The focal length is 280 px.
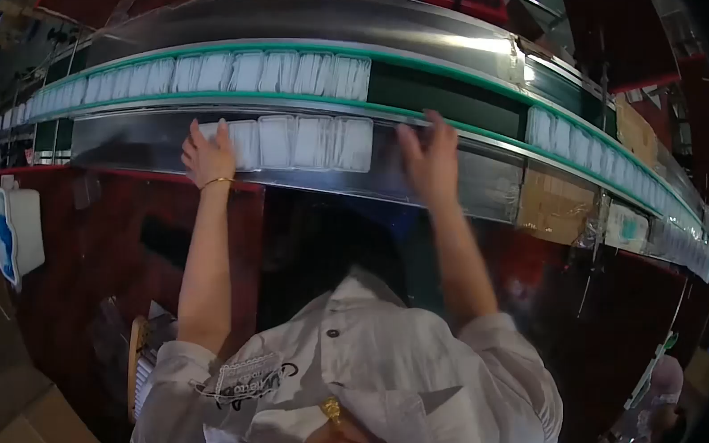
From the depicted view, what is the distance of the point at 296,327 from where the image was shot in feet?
0.914

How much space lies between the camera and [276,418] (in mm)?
141

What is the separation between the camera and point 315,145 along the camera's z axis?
40.4 centimetres

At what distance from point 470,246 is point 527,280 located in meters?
0.469

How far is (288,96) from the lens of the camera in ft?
1.274

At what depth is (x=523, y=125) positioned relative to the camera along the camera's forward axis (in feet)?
1.380

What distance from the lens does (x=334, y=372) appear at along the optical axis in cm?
20.6

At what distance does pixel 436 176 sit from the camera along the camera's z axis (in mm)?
345

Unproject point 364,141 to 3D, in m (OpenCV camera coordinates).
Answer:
(0.017, -0.120, 0.404)

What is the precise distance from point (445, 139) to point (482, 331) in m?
0.250

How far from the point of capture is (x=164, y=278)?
0.510m

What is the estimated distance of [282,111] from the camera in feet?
1.292

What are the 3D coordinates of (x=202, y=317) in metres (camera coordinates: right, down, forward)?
(-0.187, 0.121, 0.288)

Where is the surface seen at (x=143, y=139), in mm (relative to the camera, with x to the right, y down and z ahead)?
(-410, -165, 403)
